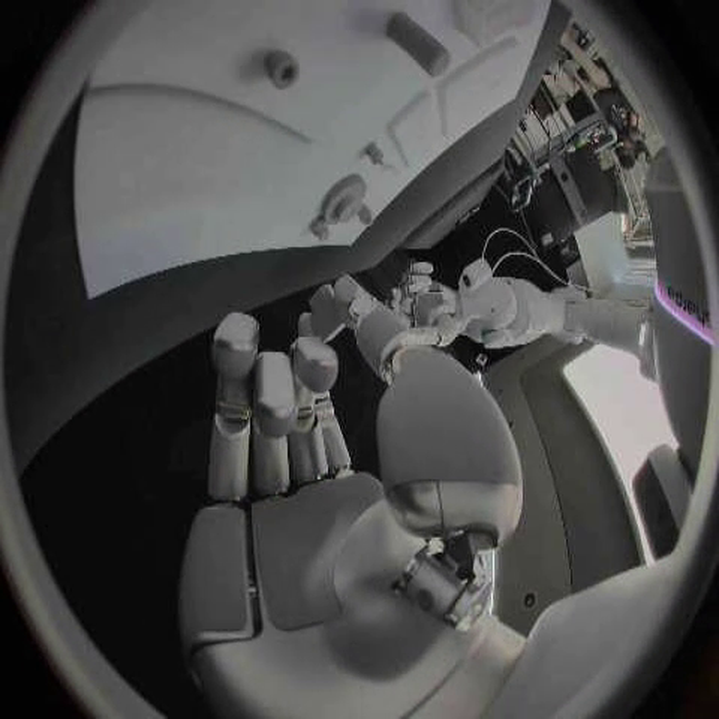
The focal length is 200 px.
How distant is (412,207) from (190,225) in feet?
1.605

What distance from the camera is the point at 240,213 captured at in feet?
0.426

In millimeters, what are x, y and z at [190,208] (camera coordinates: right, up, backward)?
(-105, 78, -91)

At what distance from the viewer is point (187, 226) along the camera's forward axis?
100 mm

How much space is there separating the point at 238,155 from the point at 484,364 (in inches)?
110.65

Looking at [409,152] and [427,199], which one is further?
[427,199]

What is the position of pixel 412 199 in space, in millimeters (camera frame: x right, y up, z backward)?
(133, 288, -390)

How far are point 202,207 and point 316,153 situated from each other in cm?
9.4

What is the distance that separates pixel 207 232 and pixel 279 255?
4.94 inches

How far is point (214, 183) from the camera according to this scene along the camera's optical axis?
9.1cm

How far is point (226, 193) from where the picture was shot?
105mm

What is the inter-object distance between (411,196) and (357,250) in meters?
0.165

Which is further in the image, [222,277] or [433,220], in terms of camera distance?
[433,220]

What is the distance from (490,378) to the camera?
221.6cm

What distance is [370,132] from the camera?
0.140 m

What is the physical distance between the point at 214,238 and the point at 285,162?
0.074 meters

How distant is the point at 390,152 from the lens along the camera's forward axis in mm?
183

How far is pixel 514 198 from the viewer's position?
930mm

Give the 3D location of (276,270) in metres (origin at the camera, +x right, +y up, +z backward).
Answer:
(-0.110, 0.102, -0.265)

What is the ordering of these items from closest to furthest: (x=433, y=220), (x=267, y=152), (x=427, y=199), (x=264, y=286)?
(x=267, y=152) < (x=264, y=286) < (x=427, y=199) < (x=433, y=220)

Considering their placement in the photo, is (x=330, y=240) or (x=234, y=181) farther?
(x=330, y=240)

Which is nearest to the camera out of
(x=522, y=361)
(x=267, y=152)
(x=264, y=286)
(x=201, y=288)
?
(x=267, y=152)

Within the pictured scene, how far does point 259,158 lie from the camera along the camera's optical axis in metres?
0.101
